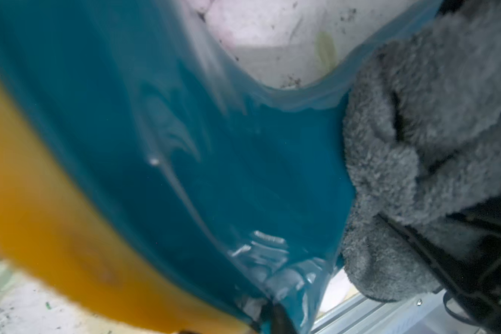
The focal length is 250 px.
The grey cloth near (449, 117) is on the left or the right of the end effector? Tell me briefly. Should be right.
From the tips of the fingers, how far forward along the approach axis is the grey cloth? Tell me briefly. Around 1.8 cm forward.
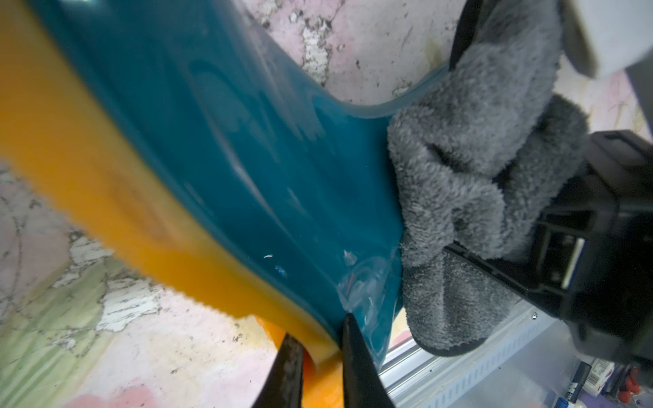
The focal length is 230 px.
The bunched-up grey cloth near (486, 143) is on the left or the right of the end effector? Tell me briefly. Should be right.
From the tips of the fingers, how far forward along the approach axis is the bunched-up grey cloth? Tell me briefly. Around 1.9 cm forward.
